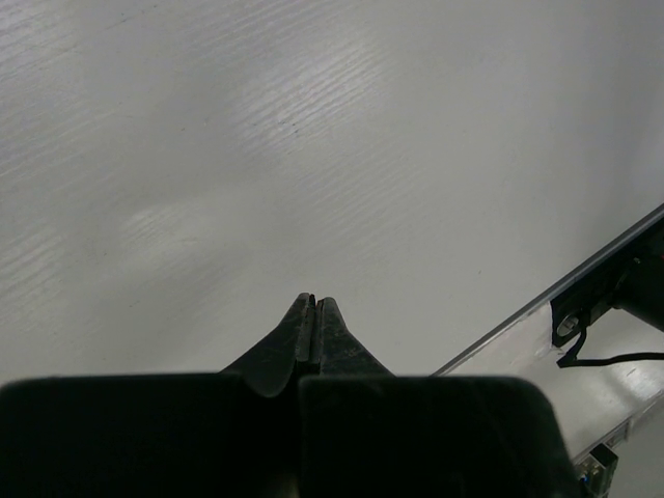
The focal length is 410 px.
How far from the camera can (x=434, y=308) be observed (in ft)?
1.000

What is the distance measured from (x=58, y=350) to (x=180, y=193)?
0.308 feet

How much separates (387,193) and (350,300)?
72 mm

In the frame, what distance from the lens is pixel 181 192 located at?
7.07 inches

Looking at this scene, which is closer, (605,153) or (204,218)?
(204,218)

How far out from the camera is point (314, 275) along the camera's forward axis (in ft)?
0.776

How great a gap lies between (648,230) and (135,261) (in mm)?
461

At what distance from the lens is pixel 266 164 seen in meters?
0.191

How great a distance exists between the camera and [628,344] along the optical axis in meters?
0.534

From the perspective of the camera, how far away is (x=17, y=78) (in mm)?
137

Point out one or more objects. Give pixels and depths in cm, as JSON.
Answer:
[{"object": "metal rail", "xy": [548, 295], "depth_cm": 37.8}]

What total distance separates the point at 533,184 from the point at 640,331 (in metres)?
0.388

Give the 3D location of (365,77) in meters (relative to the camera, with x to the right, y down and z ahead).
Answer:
(0.015, -0.085, 0.194)

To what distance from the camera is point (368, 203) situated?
0.230 meters

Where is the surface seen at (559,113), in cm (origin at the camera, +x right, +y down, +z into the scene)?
(14.9, -9.4, 26.7)

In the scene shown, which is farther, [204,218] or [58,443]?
[204,218]

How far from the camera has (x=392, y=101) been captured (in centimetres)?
20.6

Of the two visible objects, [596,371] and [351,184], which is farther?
[596,371]
